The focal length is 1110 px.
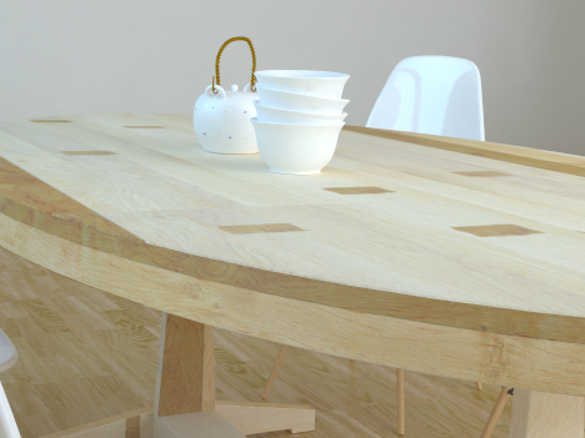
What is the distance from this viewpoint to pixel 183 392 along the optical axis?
2.51m

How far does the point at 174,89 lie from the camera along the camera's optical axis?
527cm

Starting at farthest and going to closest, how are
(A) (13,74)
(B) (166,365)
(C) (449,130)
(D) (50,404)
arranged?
(A) (13,74), (C) (449,130), (D) (50,404), (B) (166,365)

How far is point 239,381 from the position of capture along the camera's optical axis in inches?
121

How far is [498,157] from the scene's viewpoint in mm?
2084

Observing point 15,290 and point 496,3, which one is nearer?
point 15,290

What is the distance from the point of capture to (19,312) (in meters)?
3.70

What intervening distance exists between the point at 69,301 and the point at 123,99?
155cm

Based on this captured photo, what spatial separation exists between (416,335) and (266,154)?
0.80 m

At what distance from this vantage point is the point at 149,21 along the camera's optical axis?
5154 mm

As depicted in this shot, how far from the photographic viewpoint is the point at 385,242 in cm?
119

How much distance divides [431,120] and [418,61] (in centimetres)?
18

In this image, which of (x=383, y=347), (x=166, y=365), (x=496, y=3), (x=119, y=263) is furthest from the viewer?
(x=496, y=3)

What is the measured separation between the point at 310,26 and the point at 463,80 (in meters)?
2.57

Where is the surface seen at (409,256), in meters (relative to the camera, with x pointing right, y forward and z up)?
(0.12, 1.12, -0.04)

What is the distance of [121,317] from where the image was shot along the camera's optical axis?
368 cm

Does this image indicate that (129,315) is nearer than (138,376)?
No

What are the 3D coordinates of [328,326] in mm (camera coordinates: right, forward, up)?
(32, 1007, -95)

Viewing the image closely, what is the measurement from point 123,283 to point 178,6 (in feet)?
13.7

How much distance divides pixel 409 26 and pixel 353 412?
3304 mm

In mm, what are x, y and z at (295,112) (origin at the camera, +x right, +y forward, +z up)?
(5, 1672, 161)

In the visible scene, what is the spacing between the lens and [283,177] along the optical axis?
5.53ft

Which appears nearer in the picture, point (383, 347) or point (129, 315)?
point (383, 347)
